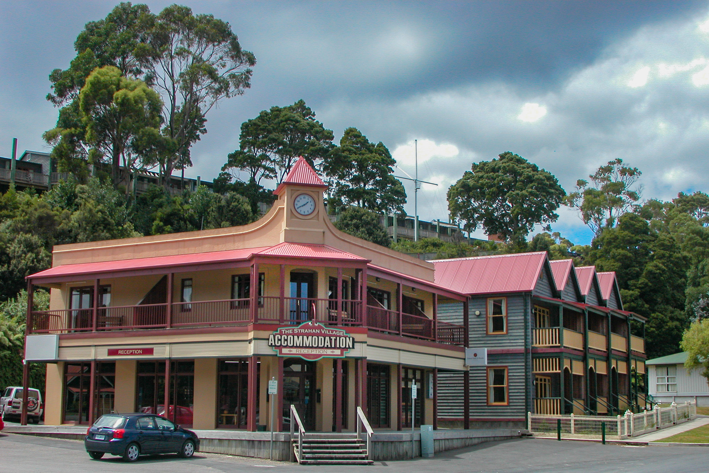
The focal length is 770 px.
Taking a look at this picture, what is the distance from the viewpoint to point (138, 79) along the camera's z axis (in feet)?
191

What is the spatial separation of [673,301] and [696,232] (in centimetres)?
1774

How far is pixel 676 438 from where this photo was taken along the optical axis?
1194 inches

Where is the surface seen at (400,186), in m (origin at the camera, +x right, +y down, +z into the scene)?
(4.40, -4.78, 73.81)

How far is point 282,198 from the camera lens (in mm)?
27047

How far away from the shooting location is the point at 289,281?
26484 millimetres

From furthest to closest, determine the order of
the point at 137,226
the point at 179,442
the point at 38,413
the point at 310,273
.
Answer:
the point at 137,226 > the point at 38,413 > the point at 310,273 > the point at 179,442

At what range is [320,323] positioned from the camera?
79.7ft

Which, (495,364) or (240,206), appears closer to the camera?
(495,364)

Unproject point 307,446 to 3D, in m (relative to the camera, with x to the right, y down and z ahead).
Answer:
(-1.37, 6.05, 22.09)

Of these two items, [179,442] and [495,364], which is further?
[495,364]

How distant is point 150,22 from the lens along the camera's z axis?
63594 mm

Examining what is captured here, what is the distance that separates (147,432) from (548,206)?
5807 cm

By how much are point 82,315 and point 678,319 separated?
4505 cm

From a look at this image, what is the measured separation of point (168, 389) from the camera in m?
25.4

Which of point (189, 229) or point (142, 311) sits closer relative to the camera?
point (142, 311)

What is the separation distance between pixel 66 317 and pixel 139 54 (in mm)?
37065

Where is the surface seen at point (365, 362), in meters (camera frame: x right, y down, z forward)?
(0.35, 4.14, 25.14)

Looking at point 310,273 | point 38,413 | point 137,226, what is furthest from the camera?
point 137,226

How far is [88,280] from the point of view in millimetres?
28422

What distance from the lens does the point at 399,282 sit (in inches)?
1114

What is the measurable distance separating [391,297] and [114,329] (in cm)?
1082

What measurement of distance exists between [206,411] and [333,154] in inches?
1826
